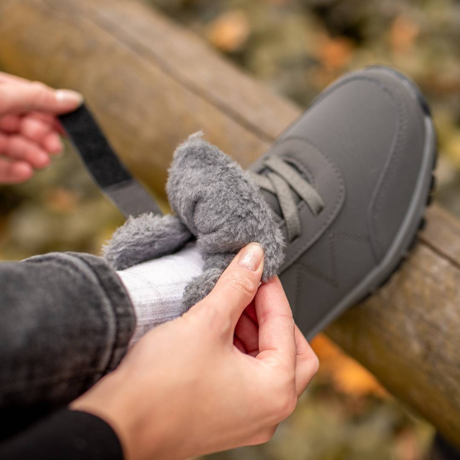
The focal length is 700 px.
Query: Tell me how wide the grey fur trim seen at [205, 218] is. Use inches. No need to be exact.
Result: 4 in
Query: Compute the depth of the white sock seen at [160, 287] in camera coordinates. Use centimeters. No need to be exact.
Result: 38 cm
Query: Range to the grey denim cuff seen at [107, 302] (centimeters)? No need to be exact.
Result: 32 cm
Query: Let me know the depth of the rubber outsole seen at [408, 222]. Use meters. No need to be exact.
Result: 0.46 m
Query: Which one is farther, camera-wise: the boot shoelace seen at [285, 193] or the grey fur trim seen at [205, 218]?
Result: The boot shoelace
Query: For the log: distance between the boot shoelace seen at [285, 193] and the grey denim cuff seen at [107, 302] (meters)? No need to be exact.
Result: 0.16 m
